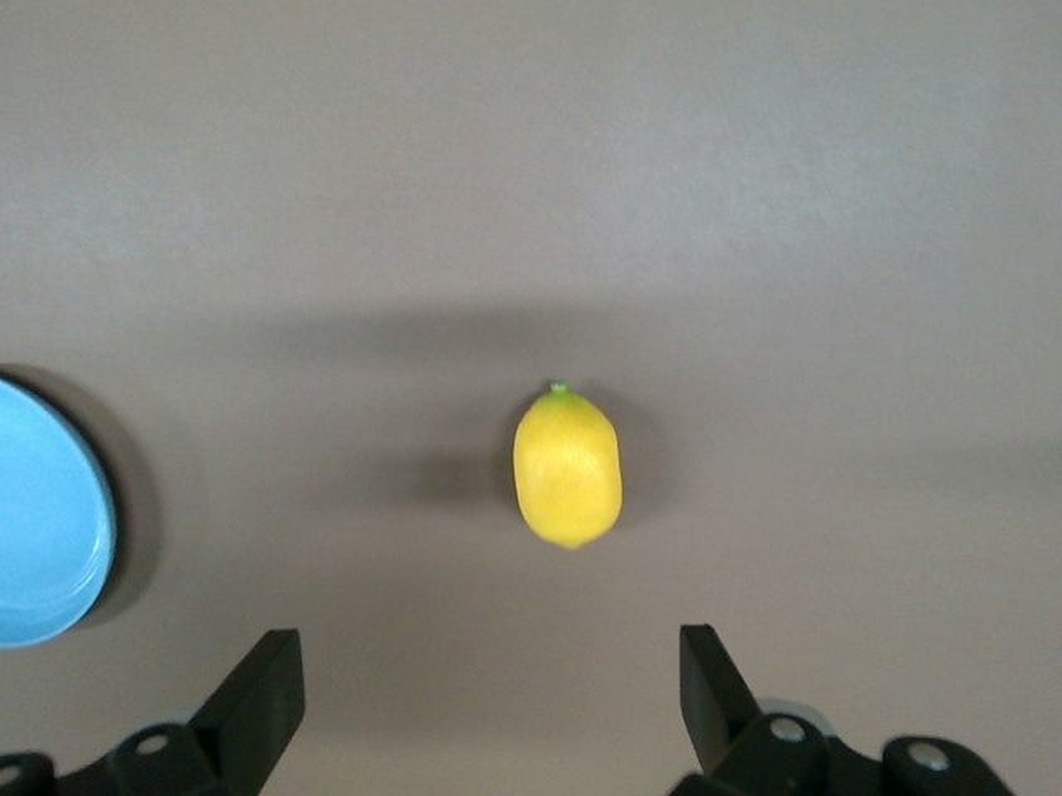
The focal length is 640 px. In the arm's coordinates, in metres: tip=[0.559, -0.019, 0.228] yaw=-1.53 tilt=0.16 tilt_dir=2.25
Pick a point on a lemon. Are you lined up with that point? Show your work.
Lemon: at (568, 466)
Going straight down, the gripper lands at: (554, 443)
Offset right in the picture ≈ 0.008 m
Offset up in the picture ≈ -0.012 m
Picture right, in the arm's axes = (cos(yaw), sin(yaw)) = (cos(-1.53), sin(-1.53)) = (0.041, -0.999)
Picture up, in the arm's axes = (-sin(yaw), cos(yaw)) = (0.999, 0.041)
Move = offset right · picture right + offset up · picture up = 0.008 · (0.041, -0.999) + (-0.012) · (0.999, 0.041) = (-0.012, -0.008) m
Goal = tip + move = (0.559, -0.019) + (-0.012, -0.008) = (0.547, -0.027) m
Length of the move = √((-0.012)² + (-0.008)²) = 0.014 m
Lined up (within 0.02 m)? 0.014 < 0.02, so yes
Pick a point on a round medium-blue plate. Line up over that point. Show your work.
Round medium-blue plate: at (45, 534)
Going straight down, the gripper lands at: (554, 443)
Offset right in the picture ≈ -0.356 m
Offset up in the picture ≈ -0.085 m
Picture right, in the arm's axes = (cos(yaw), sin(yaw)) = (cos(-1.53), sin(-1.53)) = (0.041, -0.999)
Picture up, in the arm's axes = (-sin(yaw), cos(yaw)) = (0.999, 0.041)
Move = offset right · picture right + offset up · picture up = -0.356 · (0.041, -0.999) + (-0.085) · (0.999, 0.041) = (-0.100, 0.352) m
Goal = tip + move = (0.559, -0.019) + (-0.100, 0.352) = (0.459, 0.333) m
Length of the move = √((-0.100)² + 0.352²) = 0.366 m
Lined up already (within 0.02 m)? 0.366 ≥ 0.02, so no
